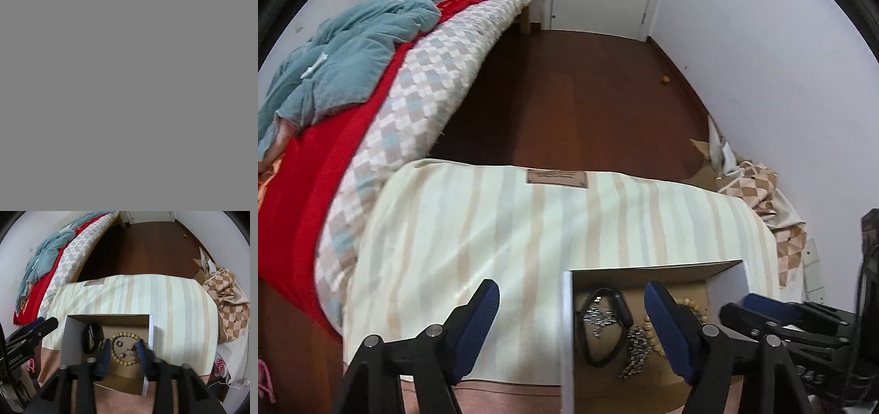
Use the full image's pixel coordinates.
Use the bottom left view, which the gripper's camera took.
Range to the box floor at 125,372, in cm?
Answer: Close to 18.1 centimeters.
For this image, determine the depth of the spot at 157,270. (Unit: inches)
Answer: Roughly 29.9 inches from the viewpoint.
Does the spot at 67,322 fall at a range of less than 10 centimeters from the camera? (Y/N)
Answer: N.
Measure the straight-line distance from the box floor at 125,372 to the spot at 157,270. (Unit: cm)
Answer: Around 84.6 centimeters, point to point.
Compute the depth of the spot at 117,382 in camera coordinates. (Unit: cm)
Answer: Depth: 14.6 centimeters.
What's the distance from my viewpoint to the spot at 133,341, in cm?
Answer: About 19.5 centimeters from the camera.
